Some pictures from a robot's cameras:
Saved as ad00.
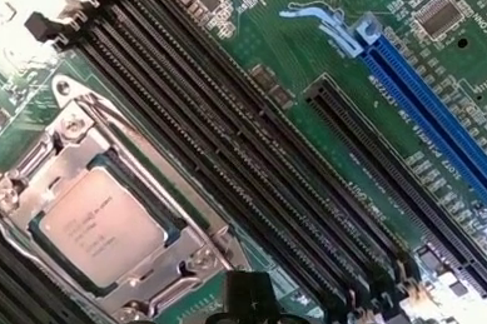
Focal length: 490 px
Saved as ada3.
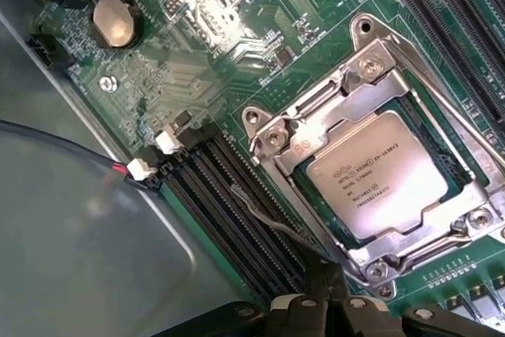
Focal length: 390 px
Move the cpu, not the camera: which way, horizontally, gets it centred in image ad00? right
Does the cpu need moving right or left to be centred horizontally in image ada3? left
